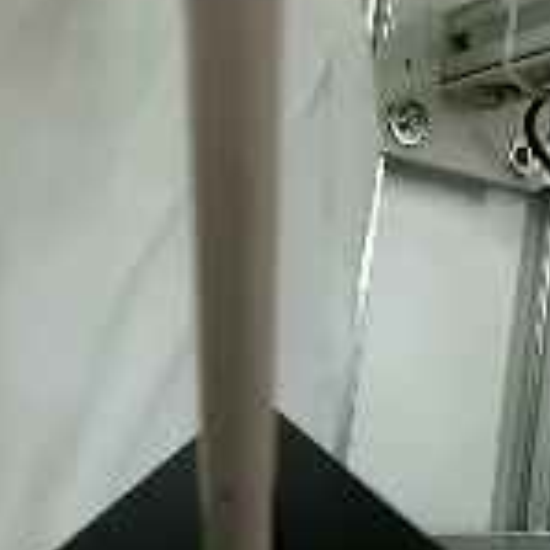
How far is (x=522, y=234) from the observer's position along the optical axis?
17.12 inches

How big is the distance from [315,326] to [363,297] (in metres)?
0.144

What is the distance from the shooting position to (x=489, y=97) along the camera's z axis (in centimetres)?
38.0

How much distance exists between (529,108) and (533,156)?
38mm

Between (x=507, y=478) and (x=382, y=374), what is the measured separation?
0.088 m

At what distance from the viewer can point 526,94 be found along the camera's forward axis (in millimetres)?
374

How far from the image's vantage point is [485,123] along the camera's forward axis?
40.1 centimetres

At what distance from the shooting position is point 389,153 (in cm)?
38.1

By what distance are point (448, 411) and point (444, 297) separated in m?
0.053

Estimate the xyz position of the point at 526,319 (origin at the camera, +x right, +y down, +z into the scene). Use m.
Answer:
(0.121, 0.021, 0.434)

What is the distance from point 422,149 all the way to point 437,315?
0.252 feet

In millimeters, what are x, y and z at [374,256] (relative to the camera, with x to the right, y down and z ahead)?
(44, -8, 392)

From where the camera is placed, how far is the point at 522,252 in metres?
0.434

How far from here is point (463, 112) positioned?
0.396 metres

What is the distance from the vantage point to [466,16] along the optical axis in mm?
381

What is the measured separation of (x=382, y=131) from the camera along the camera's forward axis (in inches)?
14.90

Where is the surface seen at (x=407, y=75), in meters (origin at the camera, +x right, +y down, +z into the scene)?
(0.056, -0.085, 0.384)
